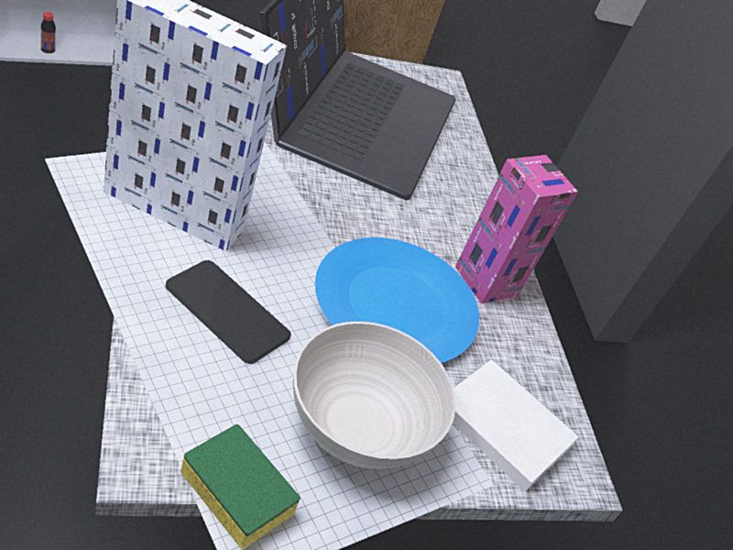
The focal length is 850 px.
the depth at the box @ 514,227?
1113 millimetres
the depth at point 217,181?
1066 millimetres
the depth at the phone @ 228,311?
1054 millimetres
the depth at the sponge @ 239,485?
862 millimetres
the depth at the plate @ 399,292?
1166 millimetres
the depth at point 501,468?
1006 millimetres
